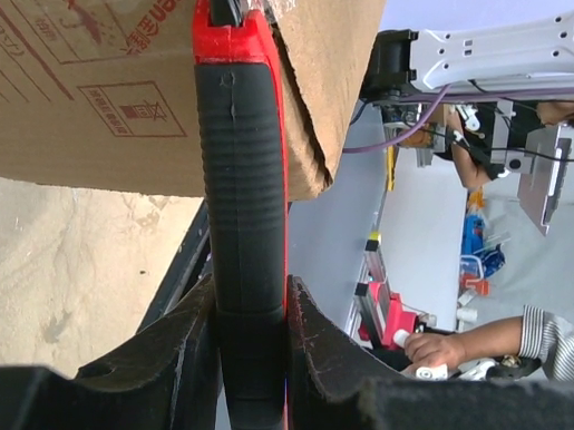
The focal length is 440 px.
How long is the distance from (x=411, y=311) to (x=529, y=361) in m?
0.297

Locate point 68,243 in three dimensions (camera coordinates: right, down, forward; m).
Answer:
(-0.140, 0.018, 0.274)

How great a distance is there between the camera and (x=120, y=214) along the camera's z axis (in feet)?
1.032

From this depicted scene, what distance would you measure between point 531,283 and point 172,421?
126.46 inches

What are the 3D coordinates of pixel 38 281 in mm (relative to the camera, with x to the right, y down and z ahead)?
(-150, 40, 256)

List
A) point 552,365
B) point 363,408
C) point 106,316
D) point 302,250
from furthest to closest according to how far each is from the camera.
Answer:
point 552,365 → point 302,250 → point 106,316 → point 363,408

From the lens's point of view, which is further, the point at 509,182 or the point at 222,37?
the point at 509,182

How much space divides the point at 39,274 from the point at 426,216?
9.479 feet

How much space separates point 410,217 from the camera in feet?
9.698

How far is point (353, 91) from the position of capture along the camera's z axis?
16.1cm

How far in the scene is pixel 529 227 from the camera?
3012 mm

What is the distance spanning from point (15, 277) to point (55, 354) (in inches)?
2.37

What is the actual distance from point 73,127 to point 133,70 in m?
0.047

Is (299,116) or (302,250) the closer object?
(299,116)

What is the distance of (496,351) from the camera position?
3.419 ft

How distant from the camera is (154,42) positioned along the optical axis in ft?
0.360

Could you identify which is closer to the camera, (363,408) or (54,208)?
(363,408)

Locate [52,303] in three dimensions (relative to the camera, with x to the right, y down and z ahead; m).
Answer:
(-0.146, 0.055, 0.267)

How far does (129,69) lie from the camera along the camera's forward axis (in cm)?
12.0

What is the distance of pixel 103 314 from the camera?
0.305 metres

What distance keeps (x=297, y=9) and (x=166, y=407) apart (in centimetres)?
9.5

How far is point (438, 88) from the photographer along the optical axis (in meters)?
0.545

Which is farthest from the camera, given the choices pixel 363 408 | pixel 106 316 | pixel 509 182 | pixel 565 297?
pixel 509 182
